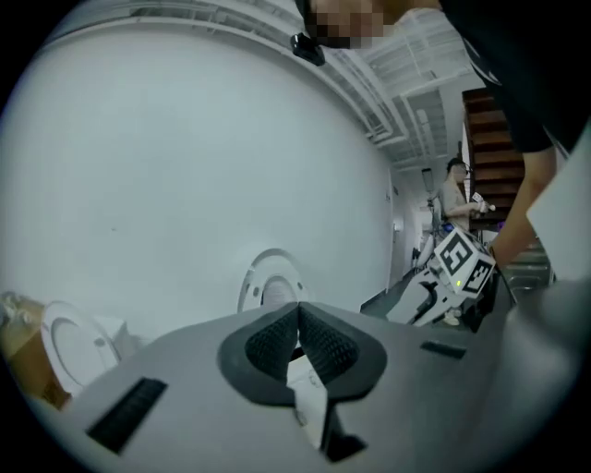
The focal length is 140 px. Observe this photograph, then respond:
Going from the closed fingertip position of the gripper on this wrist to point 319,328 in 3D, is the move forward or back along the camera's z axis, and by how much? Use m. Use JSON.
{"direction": "back", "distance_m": 0.029}

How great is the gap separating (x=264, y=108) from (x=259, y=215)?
2.057 ft

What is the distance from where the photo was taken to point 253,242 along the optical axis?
562mm

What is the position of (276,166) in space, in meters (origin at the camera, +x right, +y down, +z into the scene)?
(-0.102, -0.345, 0.646)

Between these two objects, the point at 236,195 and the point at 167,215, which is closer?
the point at 167,215

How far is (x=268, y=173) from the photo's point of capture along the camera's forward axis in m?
0.618

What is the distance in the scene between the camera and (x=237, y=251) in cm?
51.5

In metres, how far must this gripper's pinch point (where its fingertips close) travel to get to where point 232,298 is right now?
0.485

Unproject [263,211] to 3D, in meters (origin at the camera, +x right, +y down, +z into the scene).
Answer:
(-0.148, -0.111, 0.599)

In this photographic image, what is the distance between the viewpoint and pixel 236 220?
0.522 meters

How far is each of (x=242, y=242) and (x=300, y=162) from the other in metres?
0.556

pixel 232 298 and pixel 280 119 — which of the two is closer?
pixel 232 298

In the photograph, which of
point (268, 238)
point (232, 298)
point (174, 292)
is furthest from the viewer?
point (268, 238)

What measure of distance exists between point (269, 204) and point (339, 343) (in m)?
0.607

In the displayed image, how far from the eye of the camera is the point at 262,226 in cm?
59.3

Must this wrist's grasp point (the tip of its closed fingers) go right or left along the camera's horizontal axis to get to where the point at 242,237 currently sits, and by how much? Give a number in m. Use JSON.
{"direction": "left", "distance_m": 0.226}

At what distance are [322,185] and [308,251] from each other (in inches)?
17.22

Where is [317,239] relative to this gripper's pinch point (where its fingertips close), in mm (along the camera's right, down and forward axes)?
(108, -33, 691)

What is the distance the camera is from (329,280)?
2.828ft

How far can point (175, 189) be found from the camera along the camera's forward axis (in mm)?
378

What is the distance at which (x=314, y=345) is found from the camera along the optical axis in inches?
3.28

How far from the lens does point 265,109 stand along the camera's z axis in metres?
0.610

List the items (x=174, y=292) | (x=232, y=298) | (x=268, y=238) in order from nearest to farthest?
(x=174, y=292) → (x=232, y=298) → (x=268, y=238)

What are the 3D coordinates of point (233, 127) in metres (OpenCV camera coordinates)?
(-0.289, -0.490, 0.505)

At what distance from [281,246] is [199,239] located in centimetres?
34.8

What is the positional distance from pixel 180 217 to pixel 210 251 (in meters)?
0.157

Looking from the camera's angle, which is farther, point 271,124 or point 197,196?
point 271,124
